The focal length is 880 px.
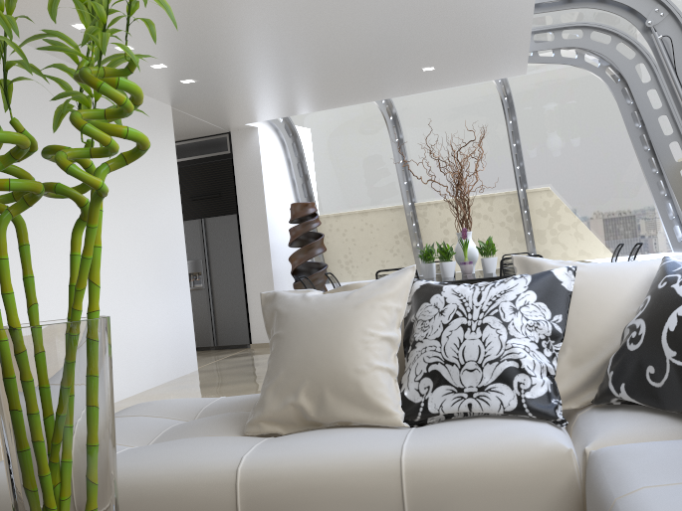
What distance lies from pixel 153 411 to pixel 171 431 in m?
0.45

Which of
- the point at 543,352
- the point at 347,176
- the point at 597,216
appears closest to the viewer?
the point at 543,352

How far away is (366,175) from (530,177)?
2.26 meters

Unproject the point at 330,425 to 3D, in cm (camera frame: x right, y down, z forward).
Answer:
(-3, 54, 278)

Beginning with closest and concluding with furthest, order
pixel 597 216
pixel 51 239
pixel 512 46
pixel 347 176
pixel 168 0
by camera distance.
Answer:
pixel 168 0 → pixel 51 239 → pixel 512 46 → pixel 597 216 → pixel 347 176

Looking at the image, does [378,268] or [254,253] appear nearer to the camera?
[254,253]

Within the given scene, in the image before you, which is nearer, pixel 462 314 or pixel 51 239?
pixel 462 314

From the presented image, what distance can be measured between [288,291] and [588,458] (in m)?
1.29

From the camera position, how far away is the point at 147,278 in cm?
862

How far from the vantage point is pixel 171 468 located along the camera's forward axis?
2.50 meters

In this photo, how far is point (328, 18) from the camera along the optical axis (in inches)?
270

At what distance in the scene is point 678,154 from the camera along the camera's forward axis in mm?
9570

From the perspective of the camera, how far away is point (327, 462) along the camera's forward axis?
240cm

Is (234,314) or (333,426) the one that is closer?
(333,426)

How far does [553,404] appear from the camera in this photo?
2532 mm

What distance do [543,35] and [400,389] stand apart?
299 inches

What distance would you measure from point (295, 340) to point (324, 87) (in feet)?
23.0

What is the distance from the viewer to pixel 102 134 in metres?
1.33

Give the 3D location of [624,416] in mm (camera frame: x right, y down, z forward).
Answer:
(791, 448, 2432)

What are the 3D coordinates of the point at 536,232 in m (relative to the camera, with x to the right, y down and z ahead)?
(2.56, -0.31, 11.51)

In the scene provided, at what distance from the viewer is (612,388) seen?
2532mm

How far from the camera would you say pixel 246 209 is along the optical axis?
1178 cm

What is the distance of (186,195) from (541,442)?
405 inches
